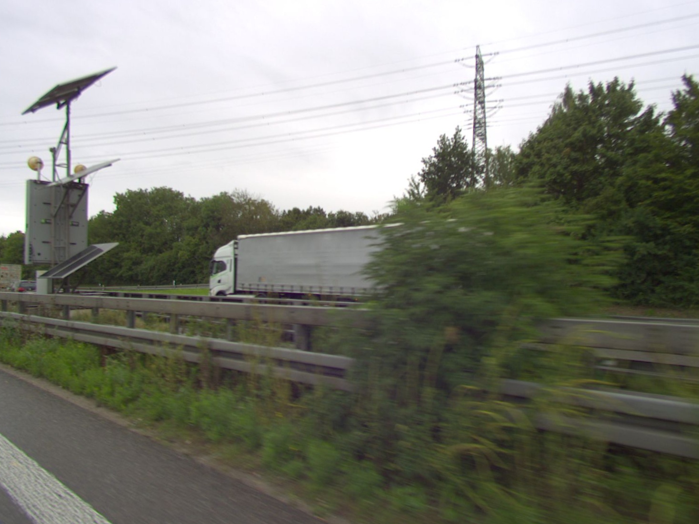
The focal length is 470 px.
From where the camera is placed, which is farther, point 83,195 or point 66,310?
point 83,195

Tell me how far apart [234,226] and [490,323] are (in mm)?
65883

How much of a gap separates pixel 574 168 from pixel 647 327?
2641 centimetres

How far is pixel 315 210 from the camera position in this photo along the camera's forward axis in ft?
226

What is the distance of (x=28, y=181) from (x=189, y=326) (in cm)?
686

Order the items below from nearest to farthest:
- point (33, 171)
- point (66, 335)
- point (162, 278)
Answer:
point (66, 335)
point (33, 171)
point (162, 278)

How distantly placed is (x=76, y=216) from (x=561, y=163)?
24528mm

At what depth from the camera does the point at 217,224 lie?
73.2m

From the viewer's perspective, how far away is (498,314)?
139 inches

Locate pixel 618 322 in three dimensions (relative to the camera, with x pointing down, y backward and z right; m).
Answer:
(0.37, -3.02, 1.70)

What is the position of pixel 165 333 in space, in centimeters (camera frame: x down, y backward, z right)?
(126, -850, -333)

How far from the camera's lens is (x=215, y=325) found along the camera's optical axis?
7.85 meters

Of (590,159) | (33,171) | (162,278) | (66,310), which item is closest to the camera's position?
(66,310)

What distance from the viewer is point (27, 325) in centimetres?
892

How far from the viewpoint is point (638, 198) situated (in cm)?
2432

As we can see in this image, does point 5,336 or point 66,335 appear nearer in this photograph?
point 66,335

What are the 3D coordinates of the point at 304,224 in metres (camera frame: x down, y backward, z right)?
(-5.03, -66.17, -6.38)

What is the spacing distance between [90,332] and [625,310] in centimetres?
750

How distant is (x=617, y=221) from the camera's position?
78.0 ft

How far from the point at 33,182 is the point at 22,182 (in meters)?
0.21

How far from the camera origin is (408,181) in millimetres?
36229

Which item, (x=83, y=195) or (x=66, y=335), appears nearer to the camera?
(x=66, y=335)

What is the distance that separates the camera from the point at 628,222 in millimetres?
22196
